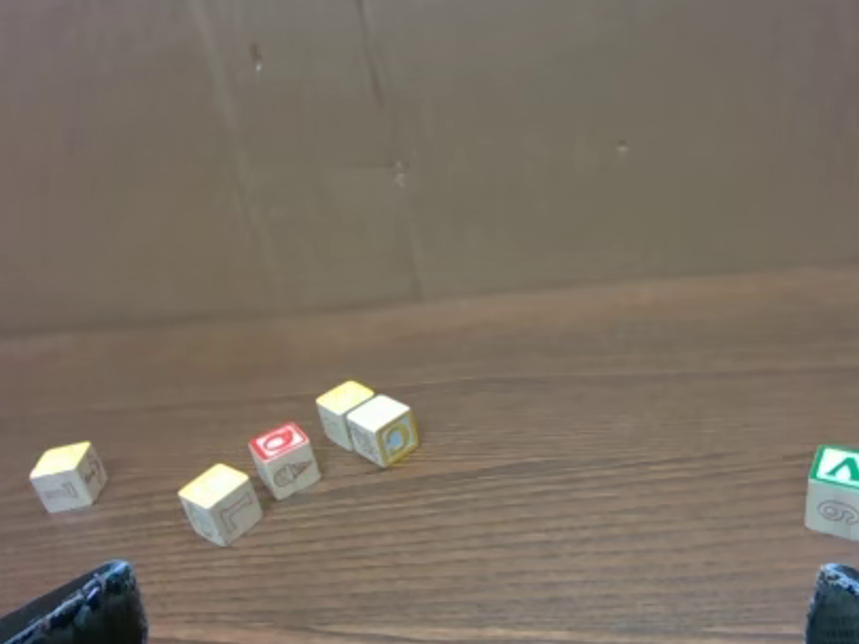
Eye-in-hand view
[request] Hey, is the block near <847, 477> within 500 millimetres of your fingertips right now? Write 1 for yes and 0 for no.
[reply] 1
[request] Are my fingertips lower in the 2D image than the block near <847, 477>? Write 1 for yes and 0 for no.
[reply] 1
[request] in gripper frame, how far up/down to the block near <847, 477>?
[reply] down 111 millimetres
